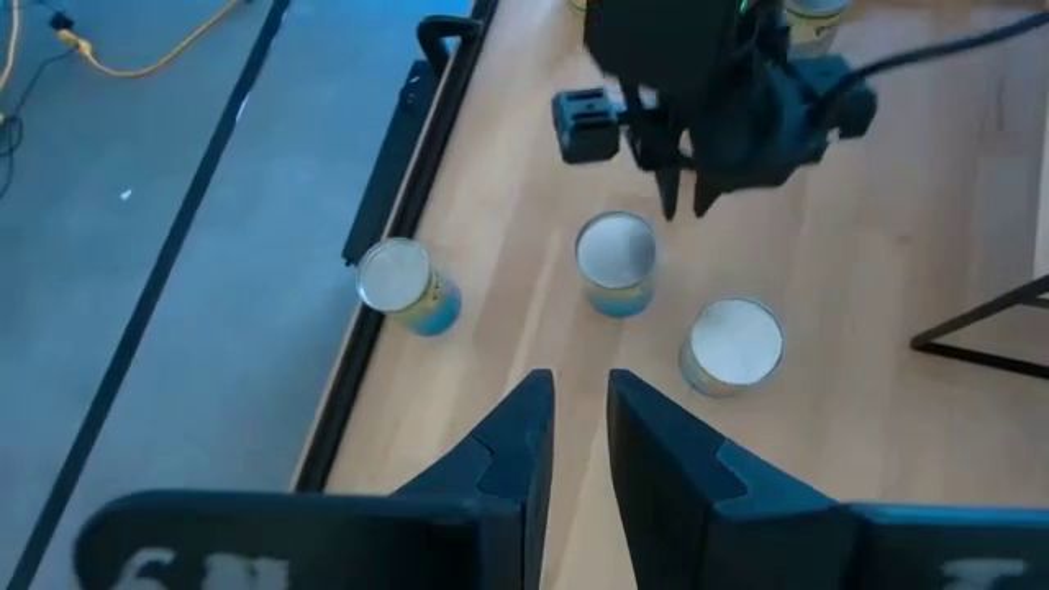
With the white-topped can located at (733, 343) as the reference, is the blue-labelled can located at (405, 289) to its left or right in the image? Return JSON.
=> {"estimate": "left"}
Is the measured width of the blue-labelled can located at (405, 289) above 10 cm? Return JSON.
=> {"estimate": false}
